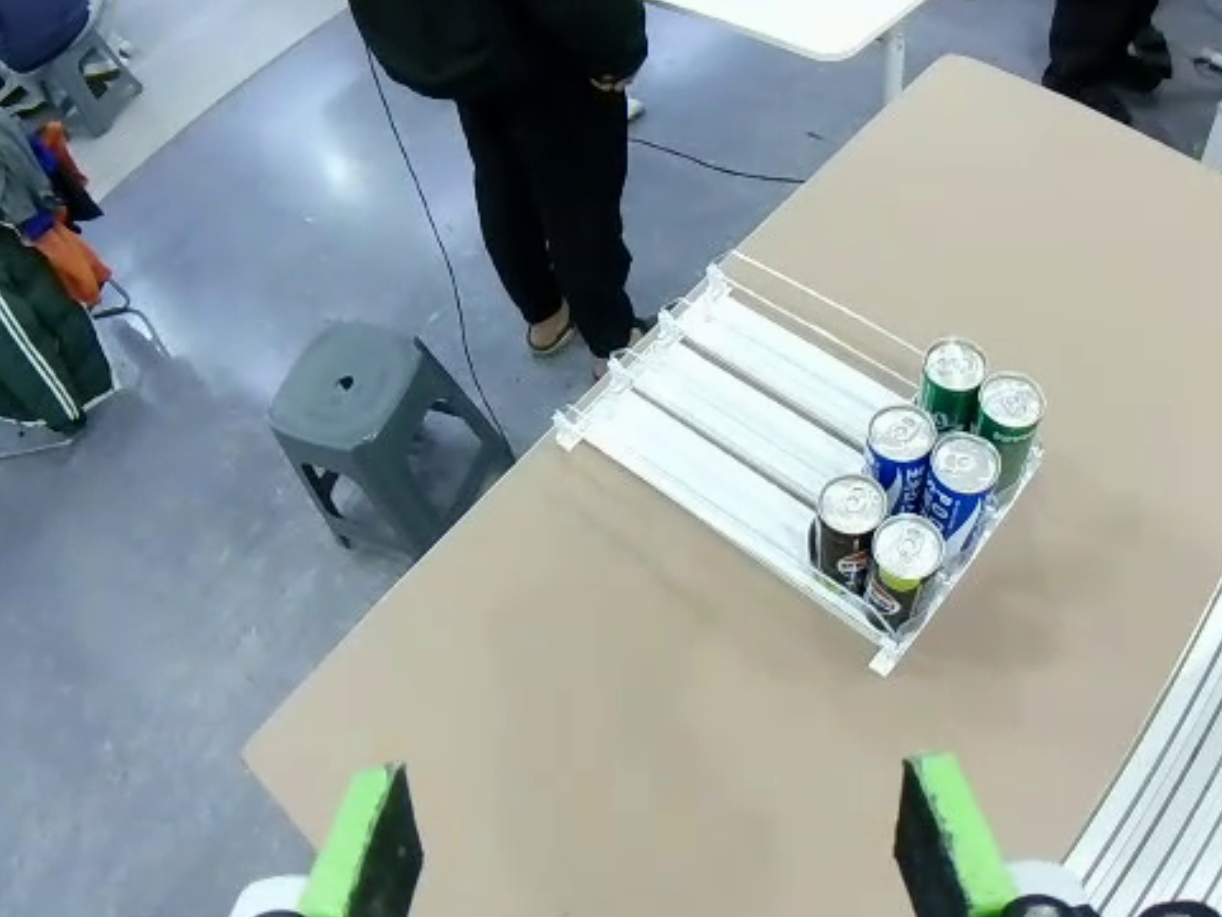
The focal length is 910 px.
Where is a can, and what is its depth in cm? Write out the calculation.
Location: (941, 481)
Opposite edges: (928, 473), (986, 500)
Span in the image = √((986 − 928)² + (500 − 473)²) = 64 px
Actual span ≈ 4.7 cm
Depth = focal length × actual span ÷ span in the image = 910 × 4.7 ÷ 64 = 66.8 cm
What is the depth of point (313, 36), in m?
3.025
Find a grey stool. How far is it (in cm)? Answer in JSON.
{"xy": [372, 410], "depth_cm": 152.2}
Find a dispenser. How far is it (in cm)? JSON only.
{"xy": [694, 397], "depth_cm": 86.7}
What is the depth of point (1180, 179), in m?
0.937
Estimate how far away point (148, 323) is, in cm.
234.1
